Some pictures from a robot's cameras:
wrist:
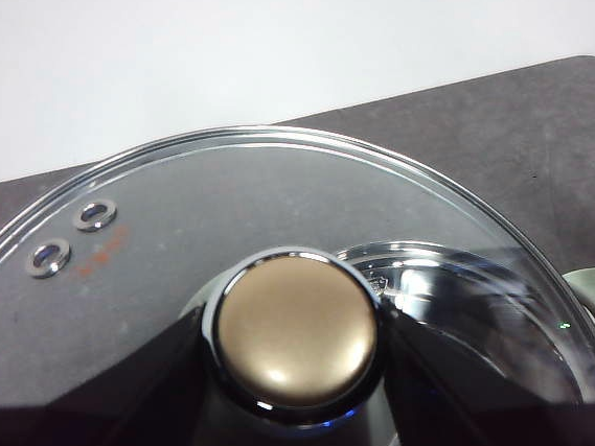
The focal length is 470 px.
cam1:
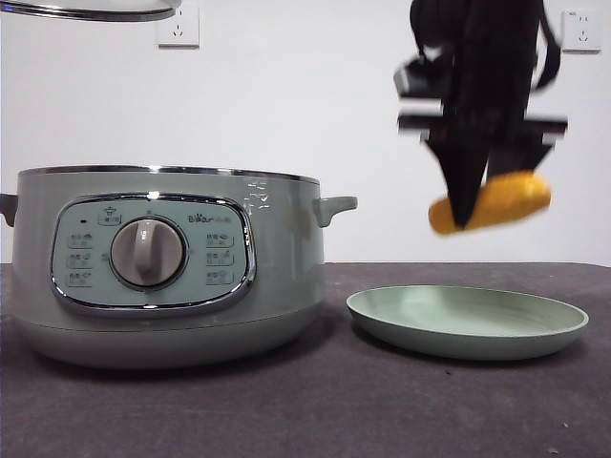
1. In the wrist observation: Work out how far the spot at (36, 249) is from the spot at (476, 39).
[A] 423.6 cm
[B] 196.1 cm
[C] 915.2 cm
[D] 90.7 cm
D
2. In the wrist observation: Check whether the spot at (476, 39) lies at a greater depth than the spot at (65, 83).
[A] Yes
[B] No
A
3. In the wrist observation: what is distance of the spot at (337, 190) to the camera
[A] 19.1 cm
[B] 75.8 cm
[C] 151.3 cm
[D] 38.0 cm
A
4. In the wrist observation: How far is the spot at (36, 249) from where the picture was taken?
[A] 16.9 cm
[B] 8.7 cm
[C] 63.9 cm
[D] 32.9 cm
A
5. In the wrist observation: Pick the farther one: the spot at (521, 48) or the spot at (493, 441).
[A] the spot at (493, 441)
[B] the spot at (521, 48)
B
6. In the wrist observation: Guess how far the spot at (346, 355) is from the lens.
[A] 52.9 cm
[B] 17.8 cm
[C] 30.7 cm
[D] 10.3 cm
D
